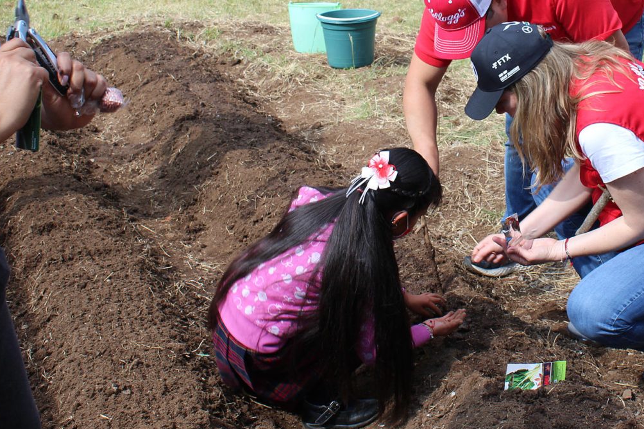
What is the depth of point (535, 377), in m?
2.865
